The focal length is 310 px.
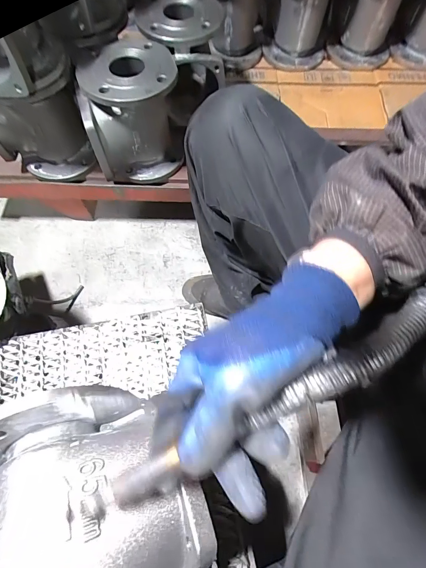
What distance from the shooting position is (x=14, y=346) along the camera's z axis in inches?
18.00

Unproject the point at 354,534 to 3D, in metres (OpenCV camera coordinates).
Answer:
(0.116, 0.205, 0.250)

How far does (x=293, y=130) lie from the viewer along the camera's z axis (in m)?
0.32

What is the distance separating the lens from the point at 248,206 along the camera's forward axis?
0.34 metres

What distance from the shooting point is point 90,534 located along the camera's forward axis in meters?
0.23

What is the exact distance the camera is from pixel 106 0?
25.35 inches

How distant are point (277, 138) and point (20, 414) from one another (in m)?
0.35

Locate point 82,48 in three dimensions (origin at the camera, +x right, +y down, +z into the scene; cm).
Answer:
(-23.6, -42.6, 55.1)

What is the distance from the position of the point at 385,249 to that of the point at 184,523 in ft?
0.87

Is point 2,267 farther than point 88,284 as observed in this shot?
No

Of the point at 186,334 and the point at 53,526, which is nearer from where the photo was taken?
the point at 53,526

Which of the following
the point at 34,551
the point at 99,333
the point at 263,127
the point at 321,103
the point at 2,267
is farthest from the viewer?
the point at 321,103

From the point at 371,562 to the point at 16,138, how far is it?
0.81 meters

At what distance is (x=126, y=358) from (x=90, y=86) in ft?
1.51

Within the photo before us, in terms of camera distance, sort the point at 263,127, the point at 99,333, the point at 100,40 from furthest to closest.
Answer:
the point at 100,40 > the point at 99,333 > the point at 263,127

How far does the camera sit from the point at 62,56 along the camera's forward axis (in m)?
0.54

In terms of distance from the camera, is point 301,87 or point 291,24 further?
point 301,87

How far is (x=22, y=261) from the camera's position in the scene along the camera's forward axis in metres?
0.73

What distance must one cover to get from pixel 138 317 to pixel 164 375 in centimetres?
9.7

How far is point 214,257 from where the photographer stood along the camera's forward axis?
19.23 inches

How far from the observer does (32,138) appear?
23.97 inches

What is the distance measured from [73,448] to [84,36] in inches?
25.54

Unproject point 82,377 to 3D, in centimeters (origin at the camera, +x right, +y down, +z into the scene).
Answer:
(-19.1, 13.7, 44.7)
